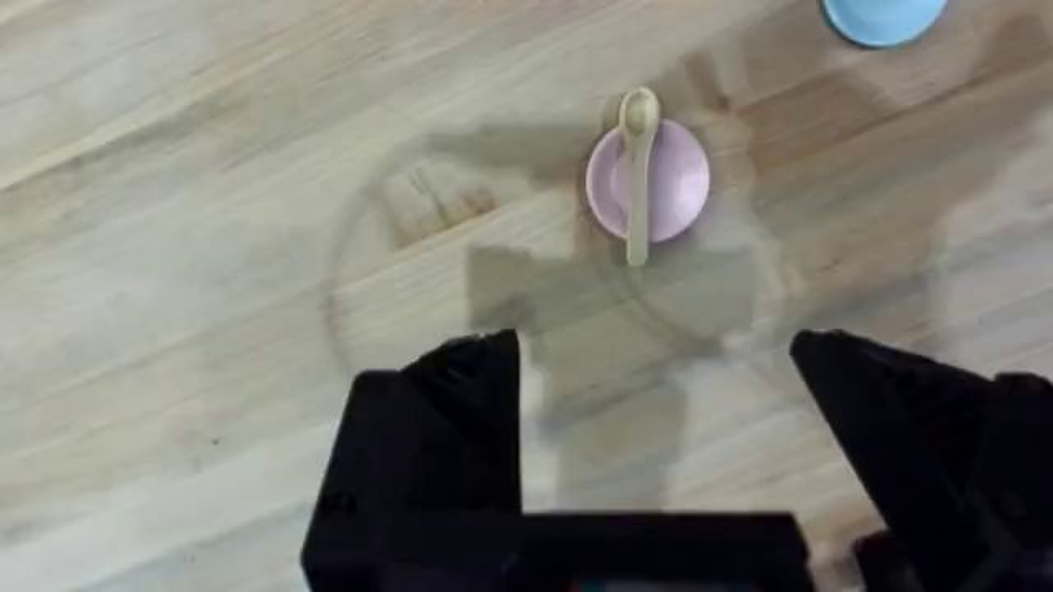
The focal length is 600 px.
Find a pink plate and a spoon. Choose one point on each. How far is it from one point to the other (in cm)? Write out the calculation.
Pink plate: at (678, 175), depth ≈ 39.3 cm
Spoon: at (642, 109), depth ≈ 37.7 cm
Offset across the image ≈ 4.7 cm
Depth offset = 39.3 − 37.7 = 1.6 cm
Straight-line distance = √(offset across the image² + depth offset²) = √(4.7² + 1.6²) = 5.0 cm
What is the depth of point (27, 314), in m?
0.41
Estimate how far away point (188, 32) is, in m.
0.38
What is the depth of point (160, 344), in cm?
41.2
